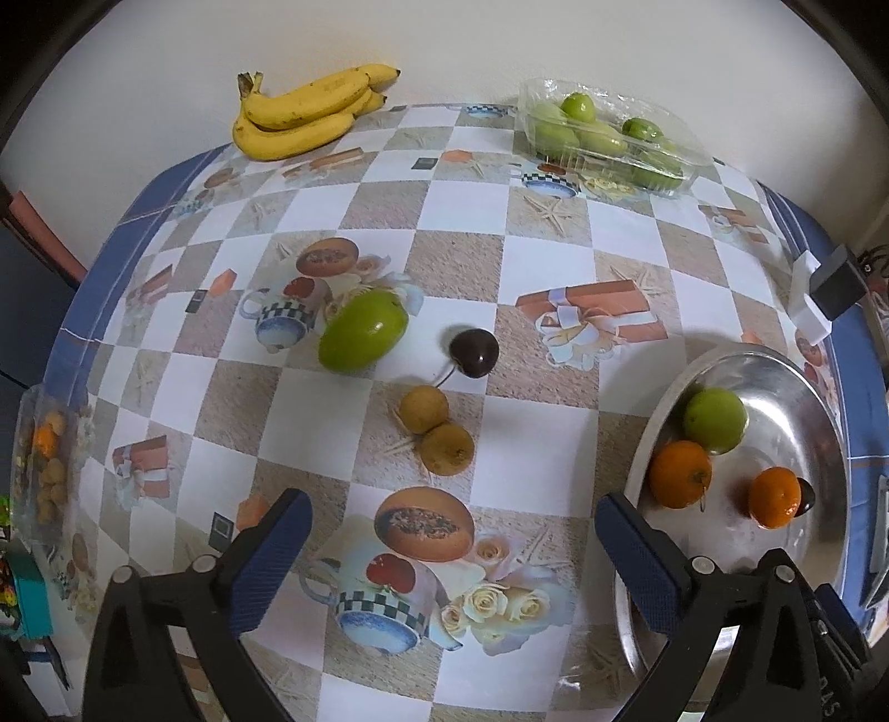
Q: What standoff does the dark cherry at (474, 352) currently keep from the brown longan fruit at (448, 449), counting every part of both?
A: 1.2 inches
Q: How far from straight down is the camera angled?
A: 25°
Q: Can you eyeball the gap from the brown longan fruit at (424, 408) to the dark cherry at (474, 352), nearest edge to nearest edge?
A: 0.7 inches
